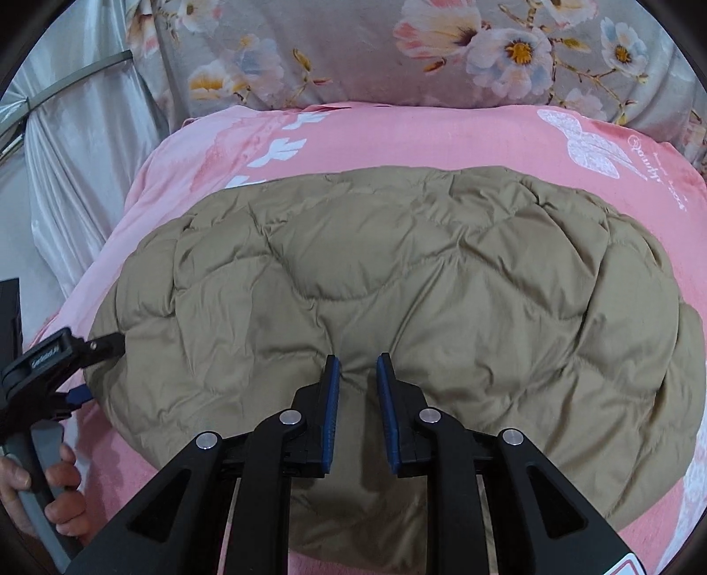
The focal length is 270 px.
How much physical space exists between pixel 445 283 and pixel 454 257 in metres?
0.017

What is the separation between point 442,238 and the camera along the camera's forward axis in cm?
14.2

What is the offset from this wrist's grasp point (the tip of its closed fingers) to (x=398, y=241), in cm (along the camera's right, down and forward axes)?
(2.2, -6.6, 1.3)

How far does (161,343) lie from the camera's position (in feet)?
0.485

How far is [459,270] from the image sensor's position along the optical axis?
131mm

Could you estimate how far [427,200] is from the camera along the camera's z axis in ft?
0.547

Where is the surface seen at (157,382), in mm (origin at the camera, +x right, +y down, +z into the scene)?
(-122, 53, 131)

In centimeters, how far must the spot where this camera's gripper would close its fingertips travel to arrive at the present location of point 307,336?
3.0

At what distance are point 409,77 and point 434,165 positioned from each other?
12.38 inches

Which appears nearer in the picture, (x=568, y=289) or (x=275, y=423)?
(x=275, y=423)

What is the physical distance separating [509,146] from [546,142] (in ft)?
0.296

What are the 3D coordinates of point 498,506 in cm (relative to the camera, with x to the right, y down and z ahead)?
(3.7, 5.5, 4.8)

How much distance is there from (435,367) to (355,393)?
3.7 cm

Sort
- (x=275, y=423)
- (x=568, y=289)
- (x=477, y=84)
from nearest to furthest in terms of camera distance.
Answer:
(x=275, y=423)
(x=568, y=289)
(x=477, y=84)

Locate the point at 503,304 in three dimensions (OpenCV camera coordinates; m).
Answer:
(0.070, 0.004, 0.116)

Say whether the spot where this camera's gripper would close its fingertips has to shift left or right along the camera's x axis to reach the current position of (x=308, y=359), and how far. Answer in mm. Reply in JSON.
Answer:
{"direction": "left", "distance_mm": 24}

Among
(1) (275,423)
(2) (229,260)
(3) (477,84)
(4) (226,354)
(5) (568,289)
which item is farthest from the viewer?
(3) (477,84)

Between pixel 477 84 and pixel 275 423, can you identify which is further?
pixel 477 84

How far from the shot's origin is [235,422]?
0.380ft

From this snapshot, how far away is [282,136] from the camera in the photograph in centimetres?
49.0

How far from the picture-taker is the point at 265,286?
15.9cm

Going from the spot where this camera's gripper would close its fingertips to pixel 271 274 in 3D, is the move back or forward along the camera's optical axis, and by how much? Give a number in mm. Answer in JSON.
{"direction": "forward", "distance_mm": 33}

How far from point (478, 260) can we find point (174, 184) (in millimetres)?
602

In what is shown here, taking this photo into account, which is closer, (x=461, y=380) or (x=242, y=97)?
(x=461, y=380)

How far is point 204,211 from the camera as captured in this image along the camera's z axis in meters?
0.213

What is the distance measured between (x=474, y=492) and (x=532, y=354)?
78 millimetres

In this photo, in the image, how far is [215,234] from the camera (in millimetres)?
180
